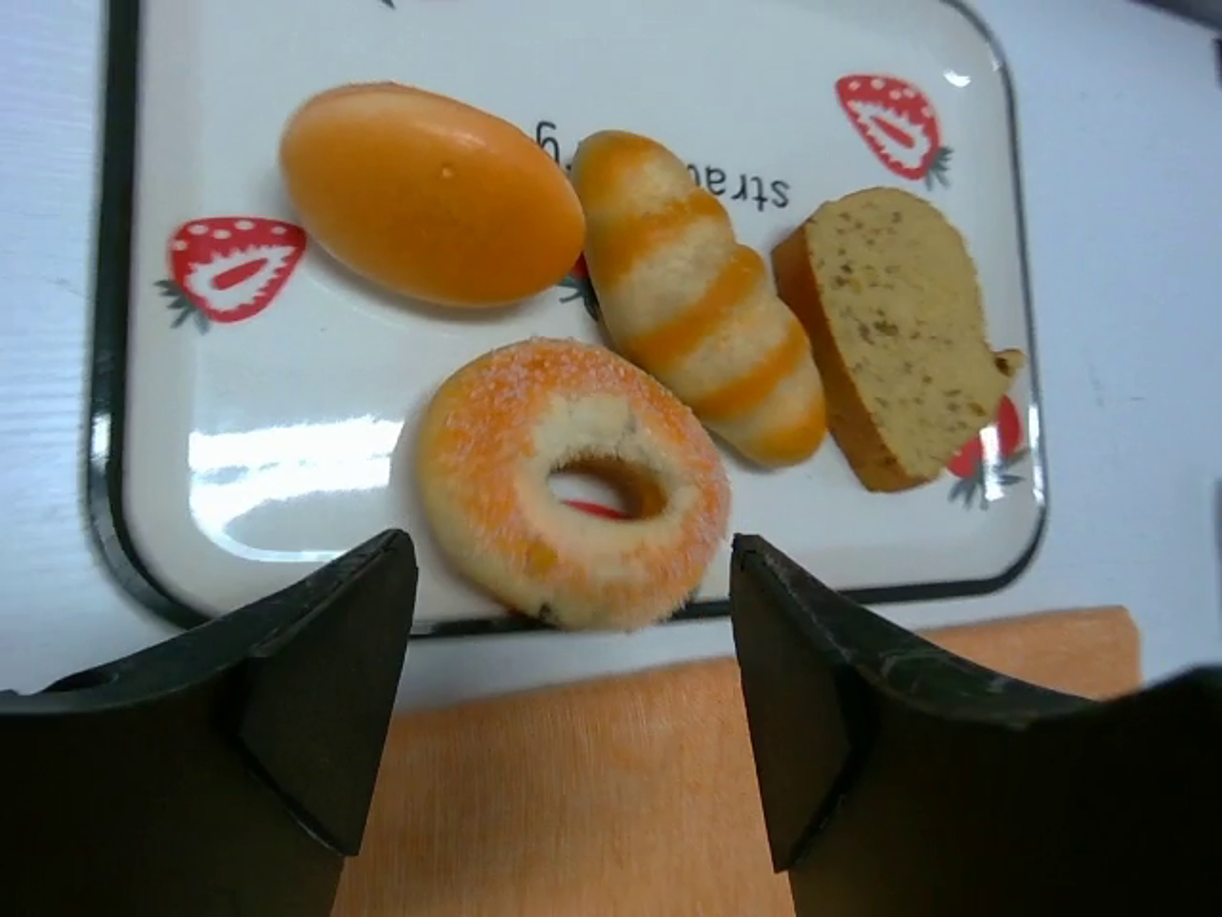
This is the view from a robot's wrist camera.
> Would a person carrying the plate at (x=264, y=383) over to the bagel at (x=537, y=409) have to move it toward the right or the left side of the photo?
Right
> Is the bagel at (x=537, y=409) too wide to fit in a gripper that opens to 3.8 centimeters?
Yep
